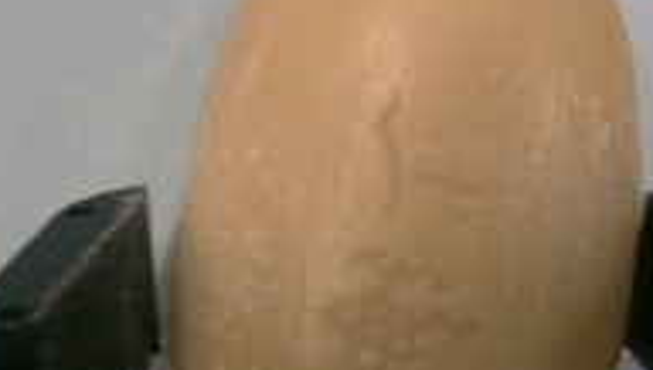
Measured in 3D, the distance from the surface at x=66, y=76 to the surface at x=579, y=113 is 77 mm.
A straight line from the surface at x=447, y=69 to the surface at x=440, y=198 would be 15 mm long.
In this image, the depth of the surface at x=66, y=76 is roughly 117 mm.
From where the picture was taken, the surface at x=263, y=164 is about 86 mm away.
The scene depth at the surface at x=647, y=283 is 94 mm.
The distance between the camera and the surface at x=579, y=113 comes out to 87 mm.
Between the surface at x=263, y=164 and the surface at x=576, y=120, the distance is 37 mm.
